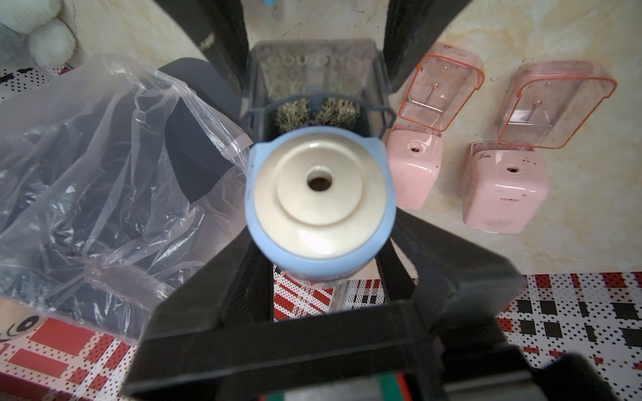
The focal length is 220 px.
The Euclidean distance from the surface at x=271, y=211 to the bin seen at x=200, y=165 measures 0.213 m.
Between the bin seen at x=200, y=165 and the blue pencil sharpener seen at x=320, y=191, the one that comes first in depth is the blue pencil sharpener.
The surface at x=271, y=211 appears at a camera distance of 0.074 m.
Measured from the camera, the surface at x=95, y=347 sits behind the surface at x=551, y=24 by 0.224 m.
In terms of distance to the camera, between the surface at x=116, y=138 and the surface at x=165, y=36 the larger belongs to the surface at x=165, y=36.
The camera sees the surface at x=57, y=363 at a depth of 0.366 m.
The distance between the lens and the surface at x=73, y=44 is 0.367 m.
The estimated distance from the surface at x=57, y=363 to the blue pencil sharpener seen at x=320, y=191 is 0.574 m.
